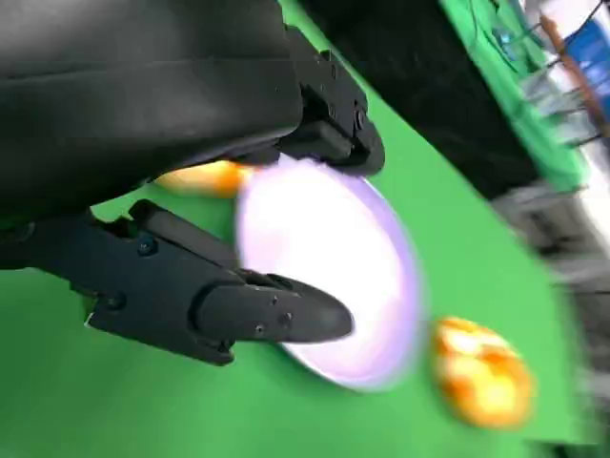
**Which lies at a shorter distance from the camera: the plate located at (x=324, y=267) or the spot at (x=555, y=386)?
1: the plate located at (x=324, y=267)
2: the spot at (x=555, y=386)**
1

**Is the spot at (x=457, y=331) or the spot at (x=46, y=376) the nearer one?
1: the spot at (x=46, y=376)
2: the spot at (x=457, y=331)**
1

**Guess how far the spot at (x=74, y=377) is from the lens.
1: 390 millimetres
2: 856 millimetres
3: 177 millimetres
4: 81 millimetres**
3

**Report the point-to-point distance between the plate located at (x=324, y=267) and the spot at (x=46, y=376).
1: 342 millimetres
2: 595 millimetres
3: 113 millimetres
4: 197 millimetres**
4

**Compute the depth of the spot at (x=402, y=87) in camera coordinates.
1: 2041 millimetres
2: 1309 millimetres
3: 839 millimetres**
3

